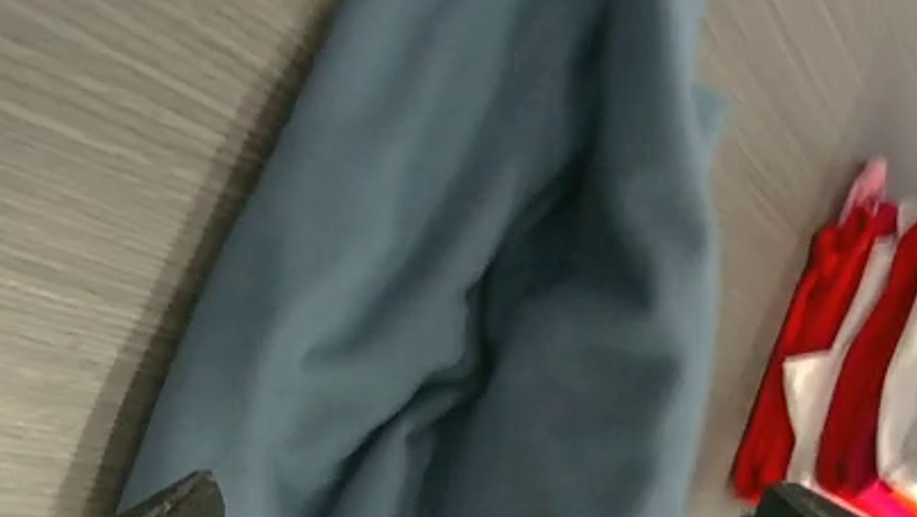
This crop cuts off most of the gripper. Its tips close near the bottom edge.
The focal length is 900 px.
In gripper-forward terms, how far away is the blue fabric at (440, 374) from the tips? 3.9 in
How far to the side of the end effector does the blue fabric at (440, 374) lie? 0.8 in to the left
